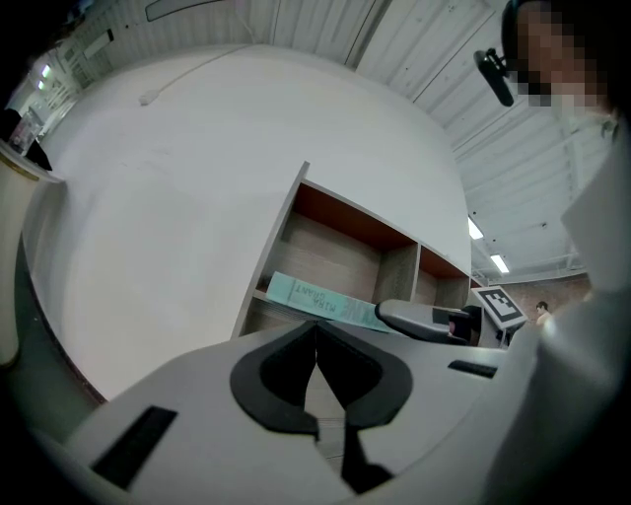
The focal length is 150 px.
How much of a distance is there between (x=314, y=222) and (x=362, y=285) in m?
0.218

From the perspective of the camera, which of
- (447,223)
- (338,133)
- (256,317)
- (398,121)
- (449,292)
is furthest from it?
(398,121)

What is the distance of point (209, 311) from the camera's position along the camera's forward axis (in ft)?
0.946

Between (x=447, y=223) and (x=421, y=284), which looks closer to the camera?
(x=421, y=284)

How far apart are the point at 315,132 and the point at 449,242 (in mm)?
739

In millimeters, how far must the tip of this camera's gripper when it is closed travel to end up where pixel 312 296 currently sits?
71

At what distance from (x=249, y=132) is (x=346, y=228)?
449 millimetres

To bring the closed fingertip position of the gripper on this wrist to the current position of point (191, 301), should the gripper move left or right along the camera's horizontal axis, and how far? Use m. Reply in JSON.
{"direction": "left", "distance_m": 0.295}

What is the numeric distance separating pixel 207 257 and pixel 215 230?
0.229 feet

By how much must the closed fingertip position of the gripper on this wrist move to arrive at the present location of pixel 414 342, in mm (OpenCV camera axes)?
(48, -1, -44)

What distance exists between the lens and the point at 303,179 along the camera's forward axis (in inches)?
10.17

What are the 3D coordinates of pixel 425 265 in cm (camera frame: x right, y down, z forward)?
(35.8, 5.2, 41.4)

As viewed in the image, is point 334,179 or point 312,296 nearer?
point 312,296

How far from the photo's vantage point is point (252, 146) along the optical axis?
1.282 ft

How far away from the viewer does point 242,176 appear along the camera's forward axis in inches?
14.40

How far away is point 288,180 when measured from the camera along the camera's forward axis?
397 millimetres

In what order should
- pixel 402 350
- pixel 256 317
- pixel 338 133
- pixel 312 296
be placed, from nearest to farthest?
1. pixel 402 350
2. pixel 312 296
3. pixel 256 317
4. pixel 338 133

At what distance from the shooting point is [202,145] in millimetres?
349

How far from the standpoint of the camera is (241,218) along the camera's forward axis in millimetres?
346

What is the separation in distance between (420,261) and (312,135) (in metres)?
0.559

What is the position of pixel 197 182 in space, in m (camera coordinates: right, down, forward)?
(-0.323, -0.186, 0.330)

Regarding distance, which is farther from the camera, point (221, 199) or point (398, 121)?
point (398, 121)

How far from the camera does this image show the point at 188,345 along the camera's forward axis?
25.6 centimetres

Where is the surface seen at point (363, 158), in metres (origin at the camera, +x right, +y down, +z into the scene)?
(0.185, -0.346, 0.495)

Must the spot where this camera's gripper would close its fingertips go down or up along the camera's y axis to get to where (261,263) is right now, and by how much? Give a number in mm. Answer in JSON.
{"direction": "up", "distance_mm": 33}

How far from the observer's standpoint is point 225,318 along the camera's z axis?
0.967 feet

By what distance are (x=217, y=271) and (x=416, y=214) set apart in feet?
2.260
